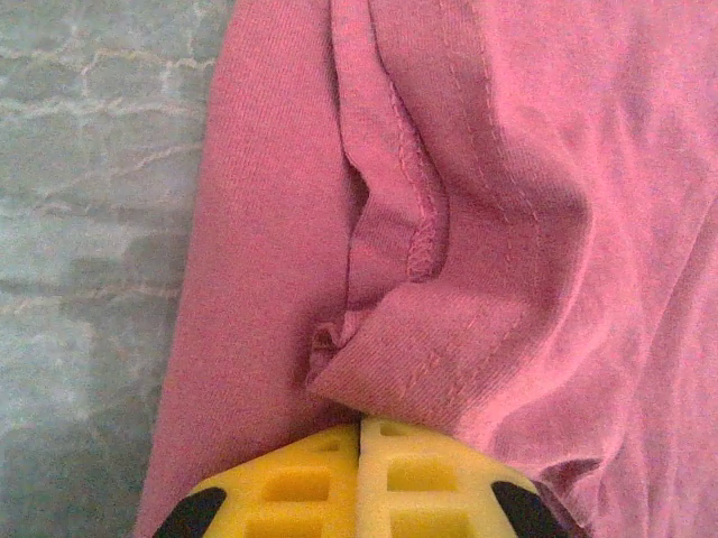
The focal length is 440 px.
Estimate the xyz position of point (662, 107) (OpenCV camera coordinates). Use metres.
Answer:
(0.099, -0.052, 0.140)

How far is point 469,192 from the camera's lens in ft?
0.31

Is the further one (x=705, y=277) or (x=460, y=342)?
(x=705, y=277)

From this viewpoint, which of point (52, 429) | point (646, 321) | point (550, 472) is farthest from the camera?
point (646, 321)

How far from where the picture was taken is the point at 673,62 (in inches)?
5.61

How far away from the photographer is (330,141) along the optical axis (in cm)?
9.3

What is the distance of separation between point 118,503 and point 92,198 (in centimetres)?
5.6

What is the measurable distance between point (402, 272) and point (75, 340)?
6.3 cm

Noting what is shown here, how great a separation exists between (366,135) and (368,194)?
0.01 m

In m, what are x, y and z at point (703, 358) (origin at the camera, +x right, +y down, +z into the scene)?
(0.118, 0.030, 0.147)

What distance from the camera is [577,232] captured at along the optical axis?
0.300 feet

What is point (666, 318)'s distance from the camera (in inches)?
5.54

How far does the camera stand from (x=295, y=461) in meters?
0.07

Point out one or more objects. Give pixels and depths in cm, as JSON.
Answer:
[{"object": "maroon cloth", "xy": [505, 224], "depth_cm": 9.5}]

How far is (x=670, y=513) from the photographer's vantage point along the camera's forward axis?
138 mm

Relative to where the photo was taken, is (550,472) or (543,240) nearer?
(543,240)

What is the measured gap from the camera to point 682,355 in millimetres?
143

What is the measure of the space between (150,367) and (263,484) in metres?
0.03
